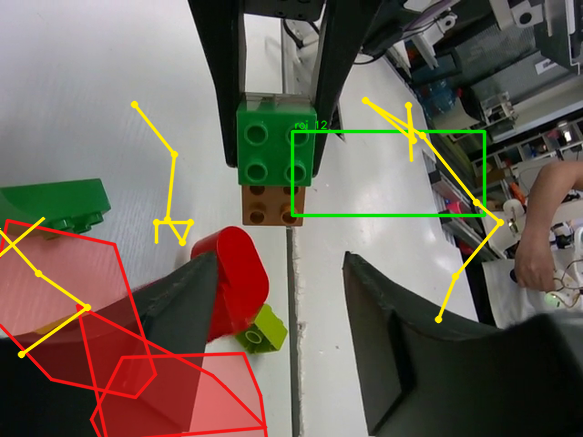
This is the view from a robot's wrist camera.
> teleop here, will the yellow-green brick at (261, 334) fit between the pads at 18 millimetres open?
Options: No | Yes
No
